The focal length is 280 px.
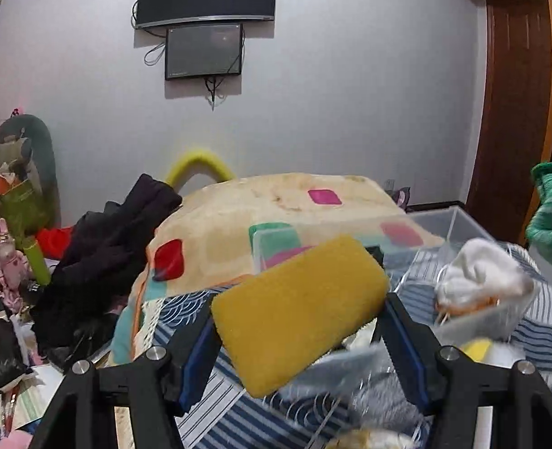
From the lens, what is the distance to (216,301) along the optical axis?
0.319ft

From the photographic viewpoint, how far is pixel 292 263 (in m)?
0.103

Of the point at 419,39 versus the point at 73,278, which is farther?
the point at 419,39

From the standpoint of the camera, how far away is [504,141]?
59.34 inches

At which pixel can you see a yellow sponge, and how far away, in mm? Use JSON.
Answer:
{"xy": [299, 310], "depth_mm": 92}

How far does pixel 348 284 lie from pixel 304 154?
158.5cm

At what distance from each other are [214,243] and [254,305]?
48.9cm

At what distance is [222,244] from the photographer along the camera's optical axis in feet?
1.862

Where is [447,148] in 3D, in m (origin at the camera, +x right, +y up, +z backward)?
(1.331, 0.606, -1.835)

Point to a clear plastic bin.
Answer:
(463, 228)

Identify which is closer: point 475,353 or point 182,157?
point 475,353

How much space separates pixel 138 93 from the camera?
4.038ft

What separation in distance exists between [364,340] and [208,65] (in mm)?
1394

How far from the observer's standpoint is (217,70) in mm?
1226

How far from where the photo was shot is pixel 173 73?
1.179 meters

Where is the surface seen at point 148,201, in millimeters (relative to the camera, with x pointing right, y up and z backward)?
(-383, 69, -770)

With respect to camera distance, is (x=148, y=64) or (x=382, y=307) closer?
(x=382, y=307)

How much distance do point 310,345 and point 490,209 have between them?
237.4cm

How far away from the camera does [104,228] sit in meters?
0.727
